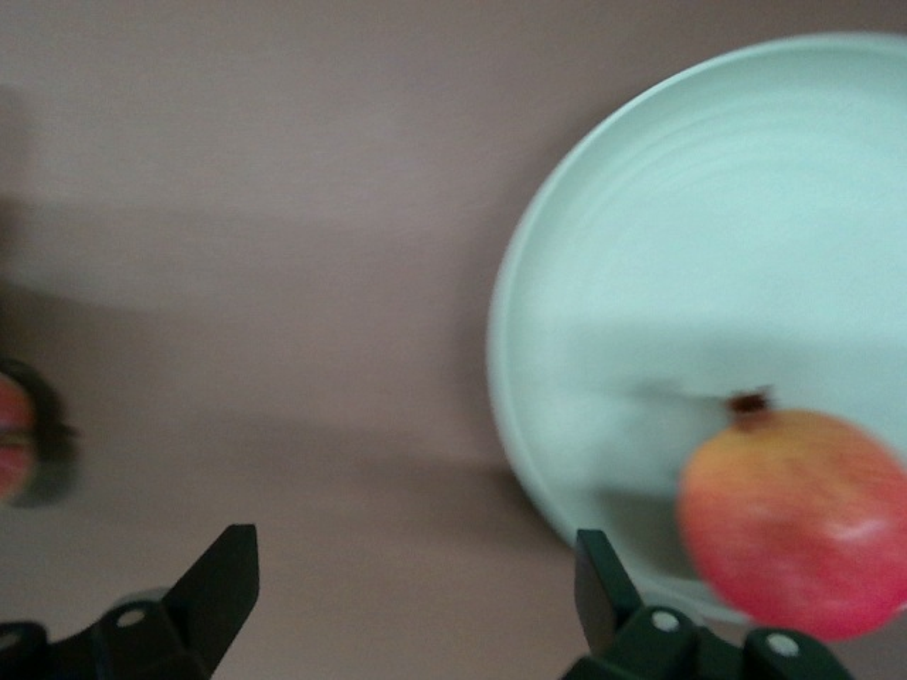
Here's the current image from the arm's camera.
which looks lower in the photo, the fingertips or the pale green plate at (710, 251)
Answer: The fingertips are lower in the photo.
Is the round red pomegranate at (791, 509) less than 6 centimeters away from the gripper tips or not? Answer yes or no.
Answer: No
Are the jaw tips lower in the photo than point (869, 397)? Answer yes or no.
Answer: Yes.
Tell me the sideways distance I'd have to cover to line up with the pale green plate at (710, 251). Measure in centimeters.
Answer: Best guess: 11.8 centimeters to the right.
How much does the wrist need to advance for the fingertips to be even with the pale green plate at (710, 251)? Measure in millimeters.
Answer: 75 millimeters more.
